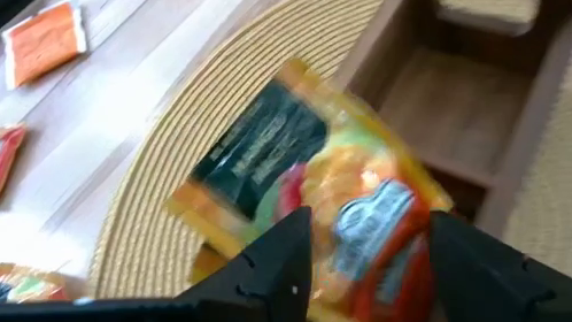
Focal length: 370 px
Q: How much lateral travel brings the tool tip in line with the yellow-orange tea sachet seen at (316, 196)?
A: I'd say 1.8 cm left.
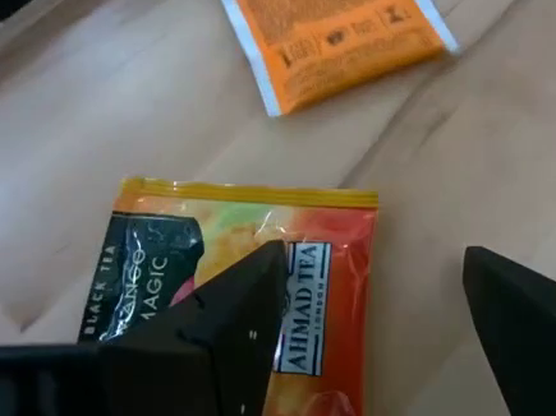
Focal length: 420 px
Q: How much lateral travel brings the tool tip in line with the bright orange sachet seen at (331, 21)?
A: I'd say 1.3 cm left.
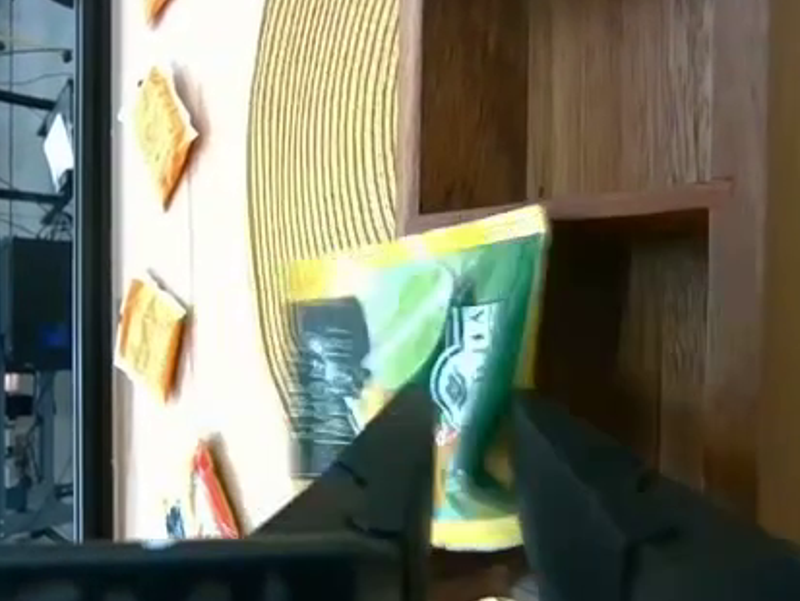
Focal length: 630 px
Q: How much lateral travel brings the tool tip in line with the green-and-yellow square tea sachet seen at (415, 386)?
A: I'd say 1.1 cm left.
